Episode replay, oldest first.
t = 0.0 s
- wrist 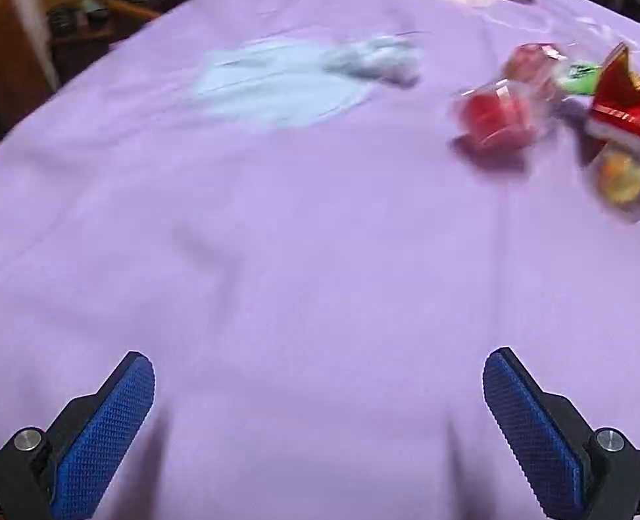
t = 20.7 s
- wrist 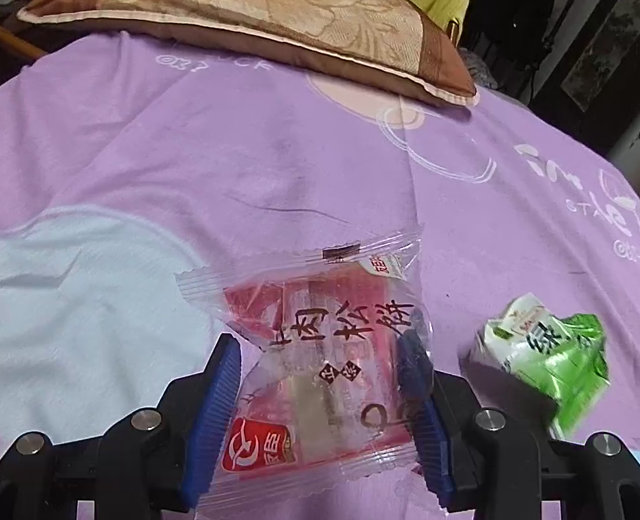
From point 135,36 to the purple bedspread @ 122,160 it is 21.9 cm.
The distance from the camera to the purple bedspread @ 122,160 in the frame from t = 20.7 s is 24.6 cm.
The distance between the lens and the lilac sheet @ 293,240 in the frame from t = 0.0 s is 19.6 cm.
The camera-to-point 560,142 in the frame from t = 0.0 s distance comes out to 25.5 cm.
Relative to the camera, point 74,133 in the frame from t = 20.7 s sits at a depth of 24.2 cm.
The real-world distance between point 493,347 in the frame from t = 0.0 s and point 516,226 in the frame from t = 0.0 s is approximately 7.9 cm.
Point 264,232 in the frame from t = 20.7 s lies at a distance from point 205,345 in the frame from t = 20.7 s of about 8.6 cm.
